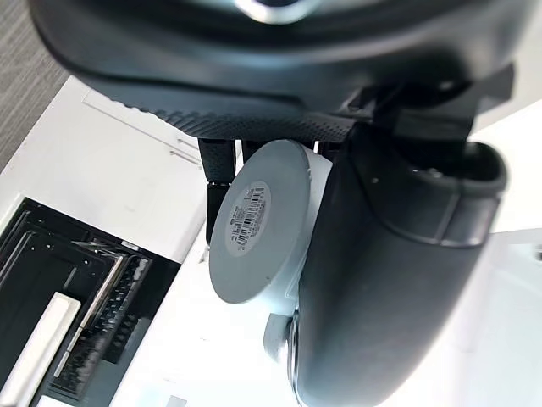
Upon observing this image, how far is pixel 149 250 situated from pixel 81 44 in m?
1.099

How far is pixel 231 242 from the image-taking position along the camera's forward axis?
97 mm

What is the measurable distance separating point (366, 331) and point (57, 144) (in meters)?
1.329

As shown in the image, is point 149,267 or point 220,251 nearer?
point 220,251

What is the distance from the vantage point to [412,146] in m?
0.047

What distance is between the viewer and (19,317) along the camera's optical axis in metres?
0.626

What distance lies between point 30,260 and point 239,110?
0.885 metres

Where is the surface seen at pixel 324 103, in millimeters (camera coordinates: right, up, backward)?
(9, 23, -52)

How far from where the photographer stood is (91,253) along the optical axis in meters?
0.681

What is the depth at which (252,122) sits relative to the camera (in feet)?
0.272

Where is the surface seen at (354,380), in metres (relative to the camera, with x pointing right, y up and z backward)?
(0.018, -0.041, -0.064)

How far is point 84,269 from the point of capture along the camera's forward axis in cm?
66.9

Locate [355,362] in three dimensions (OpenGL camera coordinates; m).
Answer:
(0.017, -0.035, -0.061)

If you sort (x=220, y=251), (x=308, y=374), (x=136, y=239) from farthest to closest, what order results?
(x=136, y=239) → (x=220, y=251) → (x=308, y=374)

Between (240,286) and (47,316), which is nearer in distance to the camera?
(240,286)

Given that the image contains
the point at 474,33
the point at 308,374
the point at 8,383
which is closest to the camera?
the point at 474,33

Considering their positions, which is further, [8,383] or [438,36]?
[8,383]

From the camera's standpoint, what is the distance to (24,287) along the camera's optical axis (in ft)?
2.094

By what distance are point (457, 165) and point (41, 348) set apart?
3.000 feet

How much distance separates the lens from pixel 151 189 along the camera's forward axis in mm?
1035

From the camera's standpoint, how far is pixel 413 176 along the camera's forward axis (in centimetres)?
4.2

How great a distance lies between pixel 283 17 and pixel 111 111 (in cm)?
128.4

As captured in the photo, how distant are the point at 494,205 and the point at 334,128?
56mm
